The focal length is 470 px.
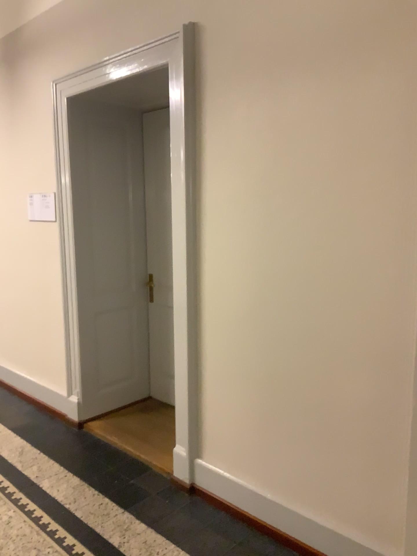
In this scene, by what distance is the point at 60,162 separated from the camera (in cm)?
330

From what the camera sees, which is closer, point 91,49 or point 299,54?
point 299,54

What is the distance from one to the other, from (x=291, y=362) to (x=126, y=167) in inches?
82.9

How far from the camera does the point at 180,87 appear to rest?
239cm

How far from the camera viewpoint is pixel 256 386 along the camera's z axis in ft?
7.57

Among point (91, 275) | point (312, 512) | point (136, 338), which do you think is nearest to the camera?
point (312, 512)

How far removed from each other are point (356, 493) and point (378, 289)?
0.88 m

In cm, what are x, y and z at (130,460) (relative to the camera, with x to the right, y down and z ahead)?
(-49, 119, 295)

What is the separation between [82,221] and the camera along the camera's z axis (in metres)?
3.32

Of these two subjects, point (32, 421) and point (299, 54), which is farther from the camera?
point (32, 421)

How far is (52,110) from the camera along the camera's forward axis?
10.9 ft

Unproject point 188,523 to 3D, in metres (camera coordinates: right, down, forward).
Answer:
(-0.09, 1.27, 2.35)

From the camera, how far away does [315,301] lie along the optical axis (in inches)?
80.3

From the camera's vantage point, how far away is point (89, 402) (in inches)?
137

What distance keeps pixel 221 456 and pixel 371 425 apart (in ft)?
3.04

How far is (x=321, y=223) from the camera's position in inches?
78.0

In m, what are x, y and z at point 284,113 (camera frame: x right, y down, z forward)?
(0.34, -0.70, 2.06)

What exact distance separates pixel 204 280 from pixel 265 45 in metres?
1.16

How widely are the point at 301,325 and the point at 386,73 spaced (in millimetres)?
1073

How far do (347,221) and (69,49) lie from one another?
2.36m

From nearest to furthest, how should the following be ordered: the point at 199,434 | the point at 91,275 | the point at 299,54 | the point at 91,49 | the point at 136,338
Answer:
the point at 299,54
the point at 199,434
the point at 91,49
the point at 91,275
the point at 136,338

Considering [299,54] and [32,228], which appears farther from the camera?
[32,228]

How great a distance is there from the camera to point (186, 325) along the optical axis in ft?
8.33
